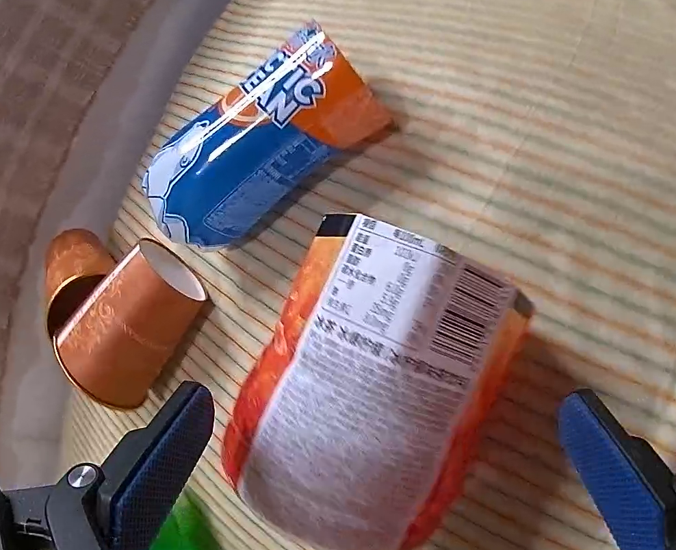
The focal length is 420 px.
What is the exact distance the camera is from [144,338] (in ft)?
0.69

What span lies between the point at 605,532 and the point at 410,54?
0.860 ft

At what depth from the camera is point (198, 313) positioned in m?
0.25

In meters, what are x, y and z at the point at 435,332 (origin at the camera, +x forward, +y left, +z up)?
(0.108, -0.025, -0.015)

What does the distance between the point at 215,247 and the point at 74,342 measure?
0.10 meters

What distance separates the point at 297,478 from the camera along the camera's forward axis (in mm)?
106

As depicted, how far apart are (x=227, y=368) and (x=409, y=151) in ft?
0.51

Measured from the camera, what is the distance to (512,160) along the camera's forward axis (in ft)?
0.58

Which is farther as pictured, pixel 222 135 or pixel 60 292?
pixel 60 292

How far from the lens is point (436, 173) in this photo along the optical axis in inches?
7.65

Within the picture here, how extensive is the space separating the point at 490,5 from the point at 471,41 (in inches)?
1.23

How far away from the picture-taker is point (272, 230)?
9.24 inches

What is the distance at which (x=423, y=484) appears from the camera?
108 millimetres

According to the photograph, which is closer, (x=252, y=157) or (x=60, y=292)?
(x=252, y=157)

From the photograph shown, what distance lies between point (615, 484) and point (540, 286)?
4.10 inches

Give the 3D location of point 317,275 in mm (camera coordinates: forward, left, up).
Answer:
(122, 6, 0)

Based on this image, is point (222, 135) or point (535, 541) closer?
point (535, 541)

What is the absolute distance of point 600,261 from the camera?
0.496 feet

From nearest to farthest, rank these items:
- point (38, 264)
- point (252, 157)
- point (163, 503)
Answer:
point (163, 503) → point (252, 157) → point (38, 264)

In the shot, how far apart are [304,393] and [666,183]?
171 mm

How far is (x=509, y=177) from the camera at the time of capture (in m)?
0.18

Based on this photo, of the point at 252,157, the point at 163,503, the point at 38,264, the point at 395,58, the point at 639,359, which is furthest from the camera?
the point at 38,264

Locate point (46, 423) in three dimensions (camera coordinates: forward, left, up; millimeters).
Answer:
(332, 299, -148)
